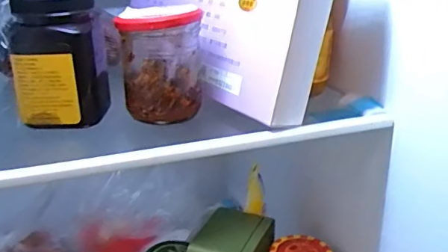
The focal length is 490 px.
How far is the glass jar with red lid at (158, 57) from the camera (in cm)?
40.5
